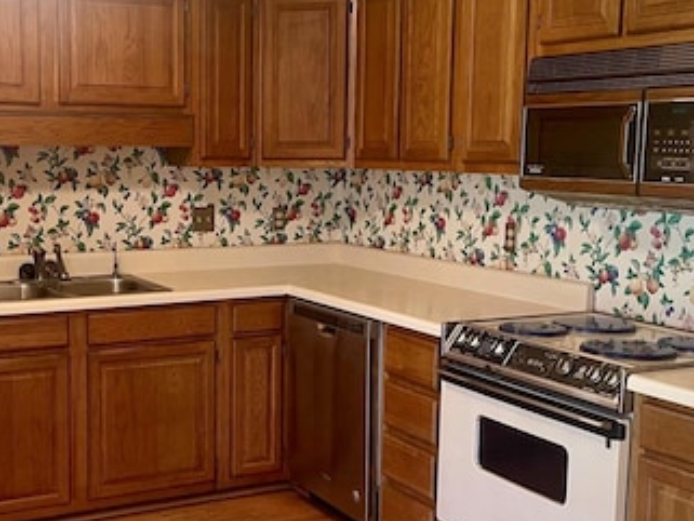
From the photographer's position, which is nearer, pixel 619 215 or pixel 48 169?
pixel 619 215

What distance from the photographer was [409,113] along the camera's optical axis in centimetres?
400

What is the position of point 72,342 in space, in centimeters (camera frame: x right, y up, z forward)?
(-102, -30, 376)

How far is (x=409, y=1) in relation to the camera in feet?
13.1

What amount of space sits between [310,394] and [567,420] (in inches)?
56.5

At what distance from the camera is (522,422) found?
9.98 feet

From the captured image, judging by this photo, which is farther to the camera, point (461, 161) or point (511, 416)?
point (461, 161)

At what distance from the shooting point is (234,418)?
4.17 m

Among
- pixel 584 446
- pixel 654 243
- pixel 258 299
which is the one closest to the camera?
pixel 584 446

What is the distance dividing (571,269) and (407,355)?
2.26ft

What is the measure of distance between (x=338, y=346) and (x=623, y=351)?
1.23 metres

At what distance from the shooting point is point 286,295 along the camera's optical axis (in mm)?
4197

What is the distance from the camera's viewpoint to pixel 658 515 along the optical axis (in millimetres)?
2661

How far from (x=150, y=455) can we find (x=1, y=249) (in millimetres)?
1059

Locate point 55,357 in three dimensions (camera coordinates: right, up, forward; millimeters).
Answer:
(-1079, -360, 3732)

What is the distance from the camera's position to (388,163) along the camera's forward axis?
164 inches

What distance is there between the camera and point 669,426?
2.62m

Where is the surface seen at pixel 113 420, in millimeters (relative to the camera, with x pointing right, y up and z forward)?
(-897, -616, 3897)

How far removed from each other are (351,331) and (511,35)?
3.83ft

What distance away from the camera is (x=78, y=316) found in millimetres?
3759

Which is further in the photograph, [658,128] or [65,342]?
[65,342]

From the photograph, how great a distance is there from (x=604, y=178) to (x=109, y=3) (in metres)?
2.04

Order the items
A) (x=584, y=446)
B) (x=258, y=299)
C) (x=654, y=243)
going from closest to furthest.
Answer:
1. (x=584, y=446)
2. (x=654, y=243)
3. (x=258, y=299)
